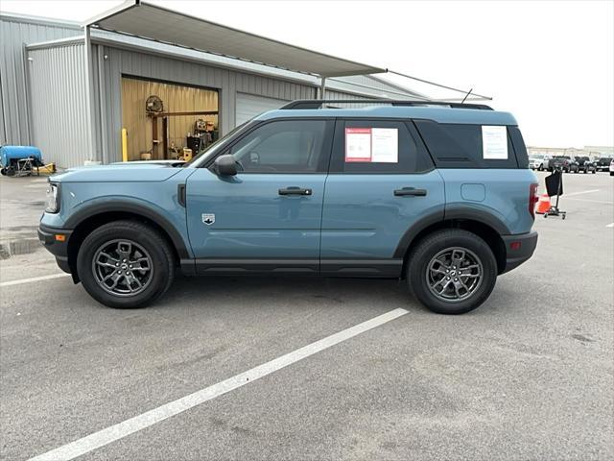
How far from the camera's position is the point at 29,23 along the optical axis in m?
17.1

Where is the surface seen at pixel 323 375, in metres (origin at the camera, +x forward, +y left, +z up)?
(3.36, -0.12, -1.01)

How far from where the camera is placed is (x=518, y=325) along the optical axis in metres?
4.45

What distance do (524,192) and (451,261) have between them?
0.92 metres

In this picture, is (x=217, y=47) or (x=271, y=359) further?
(x=217, y=47)

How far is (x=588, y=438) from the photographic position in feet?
8.84

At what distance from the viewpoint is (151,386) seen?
124 inches

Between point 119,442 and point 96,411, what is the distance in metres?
0.39

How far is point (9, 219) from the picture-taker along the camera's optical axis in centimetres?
866

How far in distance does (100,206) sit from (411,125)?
2.99m

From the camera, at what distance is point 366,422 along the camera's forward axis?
9.19 ft

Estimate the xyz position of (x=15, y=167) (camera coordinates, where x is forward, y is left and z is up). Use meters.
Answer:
(15.15, 9.21, 1.99)

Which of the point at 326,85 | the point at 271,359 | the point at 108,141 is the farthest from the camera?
the point at 326,85

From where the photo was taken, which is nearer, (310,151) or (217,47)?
(310,151)

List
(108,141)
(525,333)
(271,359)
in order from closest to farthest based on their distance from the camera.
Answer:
(271,359)
(525,333)
(108,141)

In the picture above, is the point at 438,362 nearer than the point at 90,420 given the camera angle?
No

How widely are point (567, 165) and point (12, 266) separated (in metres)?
47.3

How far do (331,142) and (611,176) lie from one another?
42638 millimetres

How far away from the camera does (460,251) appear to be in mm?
4566

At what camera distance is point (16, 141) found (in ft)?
55.7

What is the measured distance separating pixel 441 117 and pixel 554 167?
10.2 metres

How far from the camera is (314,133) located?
4562mm

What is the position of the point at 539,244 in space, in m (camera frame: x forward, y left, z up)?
(8.49, -4.13, -0.25)
